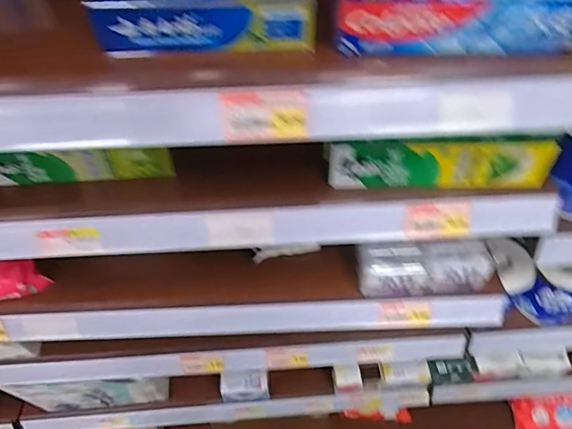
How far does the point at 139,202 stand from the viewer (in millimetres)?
488

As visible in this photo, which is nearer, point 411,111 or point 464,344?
point 411,111

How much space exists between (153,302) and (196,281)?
0.210ft

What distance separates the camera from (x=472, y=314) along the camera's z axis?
619 millimetres

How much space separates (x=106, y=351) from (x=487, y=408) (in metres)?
1.033

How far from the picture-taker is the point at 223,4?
1.261 ft

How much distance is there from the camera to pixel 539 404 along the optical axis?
3.909ft

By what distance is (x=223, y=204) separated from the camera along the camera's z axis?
19.10 inches

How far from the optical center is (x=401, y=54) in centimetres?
41.0

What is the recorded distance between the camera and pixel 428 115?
15.47 inches

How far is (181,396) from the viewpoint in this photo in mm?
962

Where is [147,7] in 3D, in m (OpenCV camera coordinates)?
(-0.111, -0.164, 0.377)

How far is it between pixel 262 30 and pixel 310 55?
0.046m

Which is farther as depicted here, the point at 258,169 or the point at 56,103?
the point at 258,169

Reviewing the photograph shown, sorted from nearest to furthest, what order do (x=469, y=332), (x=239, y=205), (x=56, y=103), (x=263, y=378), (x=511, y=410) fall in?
(x=56, y=103)
(x=239, y=205)
(x=469, y=332)
(x=263, y=378)
(x=511, y=410)

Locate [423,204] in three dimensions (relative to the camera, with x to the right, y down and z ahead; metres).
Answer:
(0.149, -0.009, 0.493)

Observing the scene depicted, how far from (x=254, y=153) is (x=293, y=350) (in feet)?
1.286

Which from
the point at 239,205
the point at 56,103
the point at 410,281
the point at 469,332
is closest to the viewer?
the point at 56,103

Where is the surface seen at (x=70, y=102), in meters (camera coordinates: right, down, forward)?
(-0.172, -0.088, 0.371)

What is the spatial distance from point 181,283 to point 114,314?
94 millimetres

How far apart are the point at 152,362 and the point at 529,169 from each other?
61.8 cm

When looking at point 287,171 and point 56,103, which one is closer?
point 56,103

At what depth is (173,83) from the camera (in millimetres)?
374
